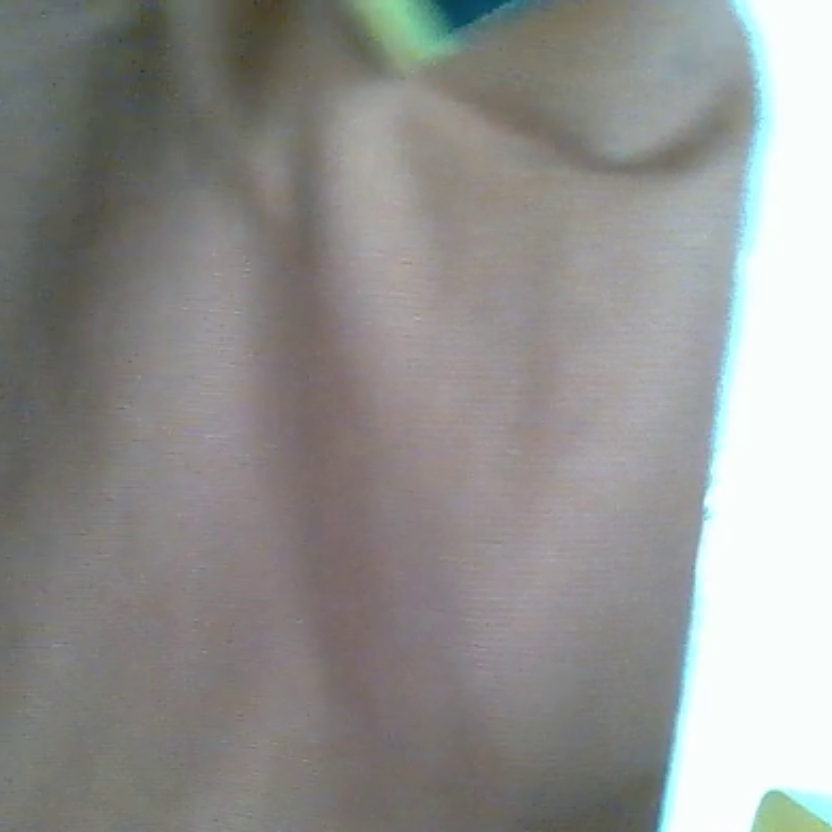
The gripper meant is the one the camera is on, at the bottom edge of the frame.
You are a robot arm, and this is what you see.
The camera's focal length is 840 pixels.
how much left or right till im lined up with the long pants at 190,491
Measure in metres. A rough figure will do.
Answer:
left 0.02 metres
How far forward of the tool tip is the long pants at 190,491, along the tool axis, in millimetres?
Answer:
53 millimetres
